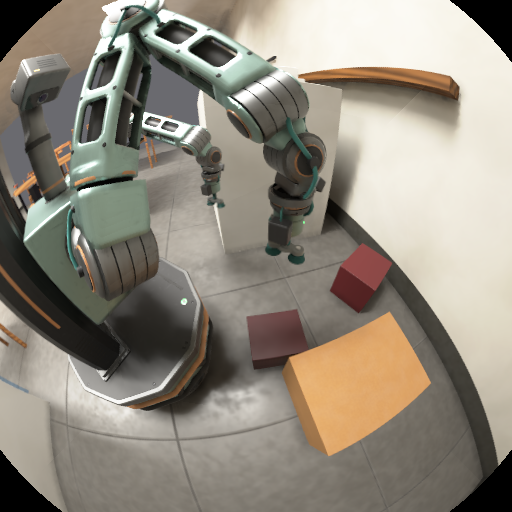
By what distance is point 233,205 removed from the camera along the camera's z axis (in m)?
0.868

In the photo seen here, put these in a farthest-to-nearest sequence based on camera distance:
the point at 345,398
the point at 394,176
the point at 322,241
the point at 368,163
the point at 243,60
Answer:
the point at 322,241 → the point at 368,163 → the point at 394,176 → the point at 345,398 → the point at 243,60

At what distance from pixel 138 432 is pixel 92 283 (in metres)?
0.702

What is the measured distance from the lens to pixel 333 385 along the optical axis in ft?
1.279

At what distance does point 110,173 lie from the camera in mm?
154

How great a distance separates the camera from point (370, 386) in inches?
14.52

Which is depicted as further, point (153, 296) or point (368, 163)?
point (368, 163)

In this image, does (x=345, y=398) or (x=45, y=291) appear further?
(x=345, y=398)

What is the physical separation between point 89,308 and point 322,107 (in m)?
1.021

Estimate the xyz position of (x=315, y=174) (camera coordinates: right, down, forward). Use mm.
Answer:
(72, -98, 212)

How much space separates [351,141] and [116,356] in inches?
55.73

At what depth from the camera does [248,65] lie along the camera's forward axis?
131mm

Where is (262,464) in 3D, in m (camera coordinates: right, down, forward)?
(0.021, 0.674, 0.362)

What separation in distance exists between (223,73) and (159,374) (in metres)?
0.589

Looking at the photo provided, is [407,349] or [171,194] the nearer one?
[407,349]

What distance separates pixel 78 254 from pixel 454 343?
118.1 centimetres

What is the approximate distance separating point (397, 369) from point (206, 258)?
998 mm

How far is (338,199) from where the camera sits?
46.71 inches

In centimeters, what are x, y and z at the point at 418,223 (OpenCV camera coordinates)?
(71.4, -14.3, 63.1)

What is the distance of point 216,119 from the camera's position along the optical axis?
0.585 metres

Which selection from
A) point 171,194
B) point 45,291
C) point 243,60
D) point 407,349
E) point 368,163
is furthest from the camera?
point 171,194

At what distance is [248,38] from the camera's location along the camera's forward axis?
149.7 cm

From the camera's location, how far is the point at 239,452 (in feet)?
1.300
